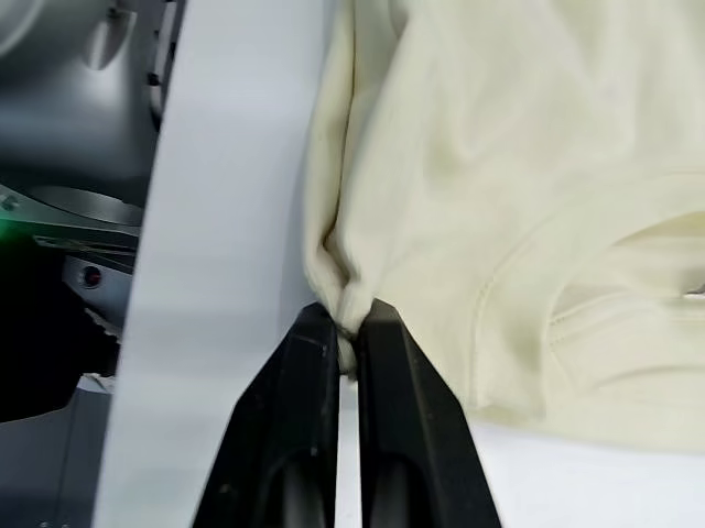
> Let me know the depth of pixel (262,405).
Roughly 0.06 m
> Taking 0.1 m as the threshold, is pixel (350,363) beyond it from the camera? (Y/N)
N
> Determine whether pixel (318,217) is positioned at a distance of less than 0.06 m from the camera. (Y/N)
N
